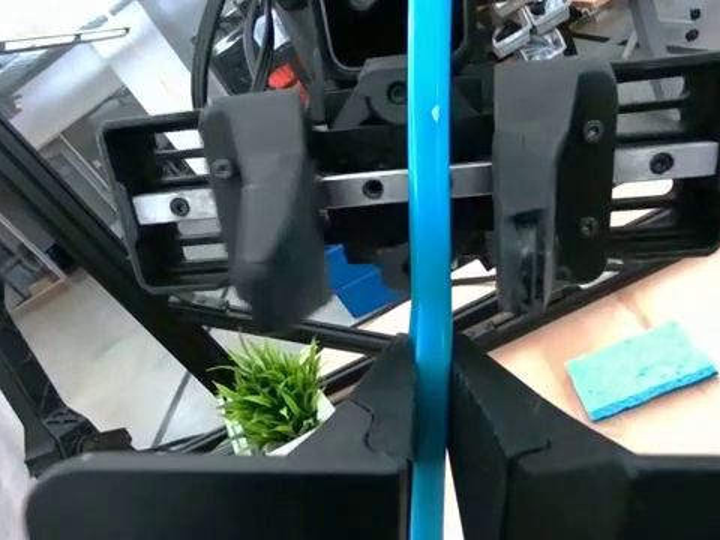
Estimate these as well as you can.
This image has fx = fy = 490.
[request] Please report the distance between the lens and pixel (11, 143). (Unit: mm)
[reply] About 430 millimeters.
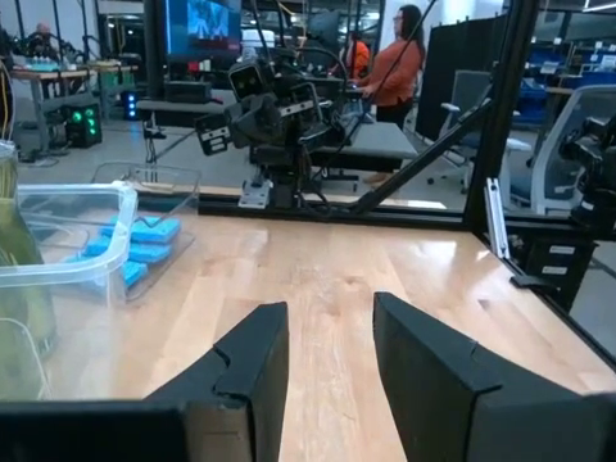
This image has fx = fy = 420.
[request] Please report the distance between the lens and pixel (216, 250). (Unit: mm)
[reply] About 633 millimeters.
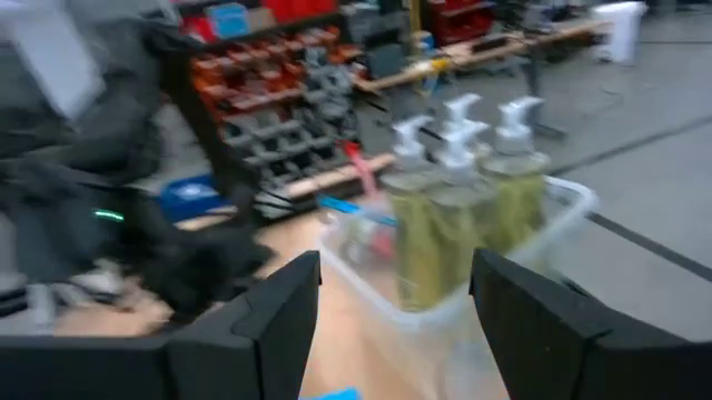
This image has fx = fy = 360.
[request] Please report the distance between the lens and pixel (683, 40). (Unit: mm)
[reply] About 3941 millimeters.
